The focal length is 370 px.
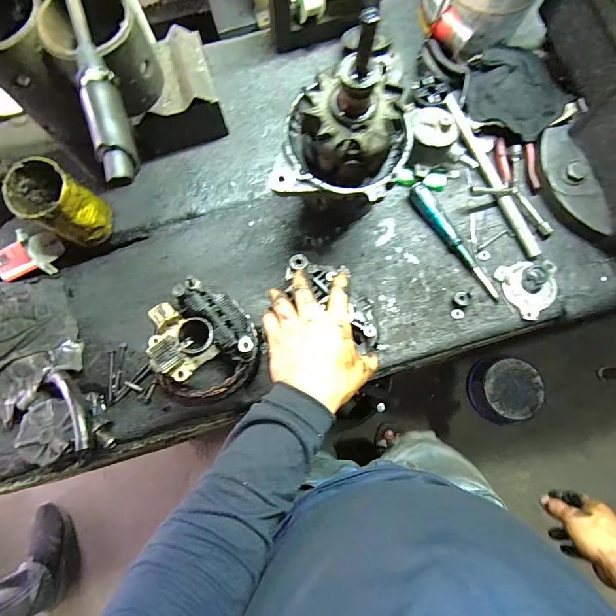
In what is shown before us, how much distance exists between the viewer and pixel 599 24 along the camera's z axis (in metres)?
0.47

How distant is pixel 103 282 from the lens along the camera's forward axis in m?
0.53

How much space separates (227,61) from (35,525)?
4.805ft

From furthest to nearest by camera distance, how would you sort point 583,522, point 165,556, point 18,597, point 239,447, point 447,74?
point 18,597, point 447,74, point 583,522, point 239,447, point 165,556

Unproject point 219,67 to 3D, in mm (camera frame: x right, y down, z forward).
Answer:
(-141, -383, 589)

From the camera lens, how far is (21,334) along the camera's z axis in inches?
20.12

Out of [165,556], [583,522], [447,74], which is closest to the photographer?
[165,556]

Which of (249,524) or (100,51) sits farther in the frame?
(100,51)

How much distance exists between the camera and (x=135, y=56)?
0.36 metres

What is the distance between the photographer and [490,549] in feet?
0.79

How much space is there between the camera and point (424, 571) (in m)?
0.23

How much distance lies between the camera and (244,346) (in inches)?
16.29

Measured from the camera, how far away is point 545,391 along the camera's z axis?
3.988ft

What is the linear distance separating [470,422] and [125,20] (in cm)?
134.8

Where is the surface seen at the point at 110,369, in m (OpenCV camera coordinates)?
(-0.277, 0.086, 0.517)

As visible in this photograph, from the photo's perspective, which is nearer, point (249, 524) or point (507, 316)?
point (249, 524)

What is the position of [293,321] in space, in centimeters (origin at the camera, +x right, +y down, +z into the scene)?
(-1.6, 1.4, 39.4)

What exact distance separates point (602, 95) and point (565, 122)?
60 mm

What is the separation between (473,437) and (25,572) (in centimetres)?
141.0

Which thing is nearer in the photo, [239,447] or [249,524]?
[249,524]

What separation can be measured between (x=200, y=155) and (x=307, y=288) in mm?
309

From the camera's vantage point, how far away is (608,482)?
47.13 inches

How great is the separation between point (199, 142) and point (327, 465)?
53.4cm
